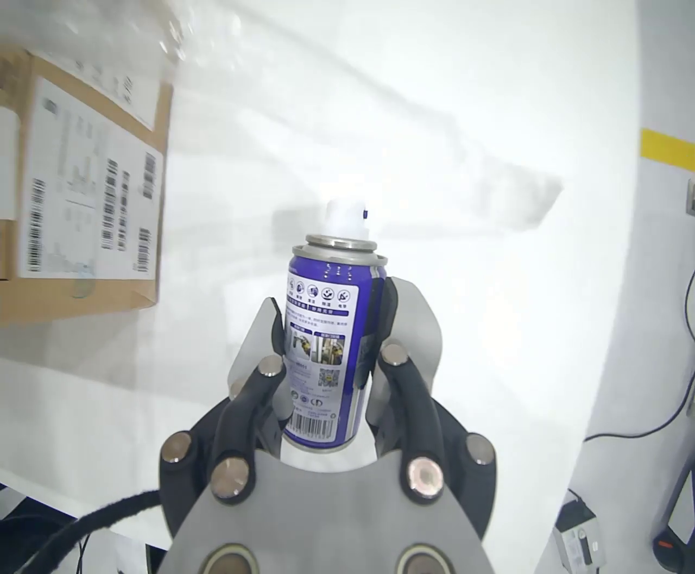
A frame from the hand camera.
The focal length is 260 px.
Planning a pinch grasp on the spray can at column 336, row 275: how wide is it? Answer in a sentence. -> It measures about 3.7 centimeters.
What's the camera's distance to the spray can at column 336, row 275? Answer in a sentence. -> It's about 9.6 centimeters away.
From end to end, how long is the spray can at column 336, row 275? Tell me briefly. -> About 10.7 centimeters, I think.
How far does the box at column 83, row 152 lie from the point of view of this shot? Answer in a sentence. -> It's 13.7 centimeters away.
